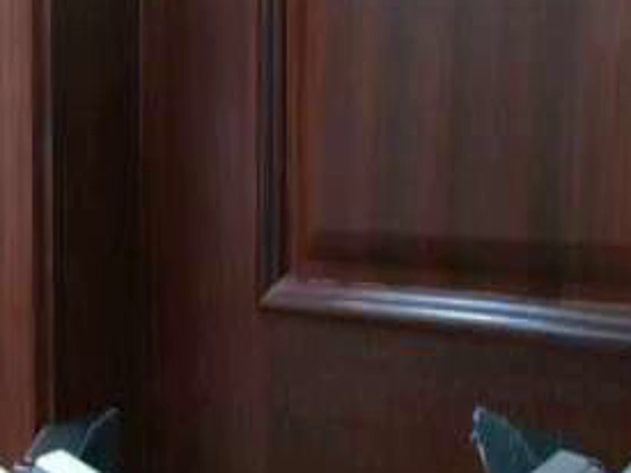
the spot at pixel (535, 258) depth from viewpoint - 0.480 meters
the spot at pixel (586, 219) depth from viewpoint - 0.465 meters
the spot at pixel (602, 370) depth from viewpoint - 0.463 meters
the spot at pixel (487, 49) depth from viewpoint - 0.487 meters
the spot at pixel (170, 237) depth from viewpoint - 0.609 meters
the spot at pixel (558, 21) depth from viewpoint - 0.465 meters
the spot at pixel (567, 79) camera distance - 0.465 meters
